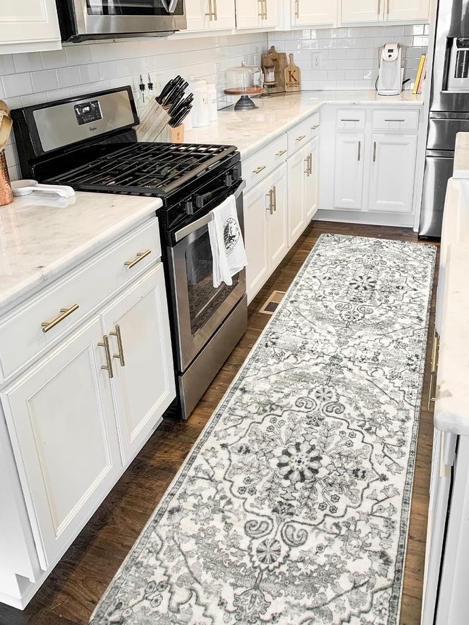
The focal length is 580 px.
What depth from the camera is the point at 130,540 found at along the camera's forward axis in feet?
5.95

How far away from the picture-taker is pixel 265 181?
3.10 meters

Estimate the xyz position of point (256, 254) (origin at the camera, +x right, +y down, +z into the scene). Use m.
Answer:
(0.12, -0.31, 3.11)

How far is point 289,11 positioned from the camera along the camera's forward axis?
13.8ft

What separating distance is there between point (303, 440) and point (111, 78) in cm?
186

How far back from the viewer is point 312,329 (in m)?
3.01

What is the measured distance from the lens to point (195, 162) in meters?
2.34

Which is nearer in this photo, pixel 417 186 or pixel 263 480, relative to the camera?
pixel 263 480

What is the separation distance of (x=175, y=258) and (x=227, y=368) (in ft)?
2.70

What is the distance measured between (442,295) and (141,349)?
3.62 ft

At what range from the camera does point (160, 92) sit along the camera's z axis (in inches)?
125

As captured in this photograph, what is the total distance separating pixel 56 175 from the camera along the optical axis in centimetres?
225

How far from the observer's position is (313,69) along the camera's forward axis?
473 centimetres

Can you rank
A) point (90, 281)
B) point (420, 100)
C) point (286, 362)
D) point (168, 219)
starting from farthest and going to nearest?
1. point (420, 100)
2. point (286, 362)
3. point (168, 219)
4. point (90, 281)

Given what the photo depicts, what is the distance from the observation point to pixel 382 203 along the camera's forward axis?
435 centimetres

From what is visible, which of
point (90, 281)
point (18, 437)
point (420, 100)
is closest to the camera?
point (18, 437)

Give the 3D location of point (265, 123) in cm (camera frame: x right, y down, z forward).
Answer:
(18, -110, 338)

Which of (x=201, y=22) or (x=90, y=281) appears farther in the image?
(x=201, y=22)

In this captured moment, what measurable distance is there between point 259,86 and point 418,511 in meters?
3.25

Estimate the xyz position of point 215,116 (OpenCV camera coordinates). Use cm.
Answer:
(-12, -120, 354)

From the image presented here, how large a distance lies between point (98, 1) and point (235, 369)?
5.22ft

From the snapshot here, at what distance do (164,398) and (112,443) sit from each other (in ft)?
1.25

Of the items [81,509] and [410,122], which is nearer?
[81,509]
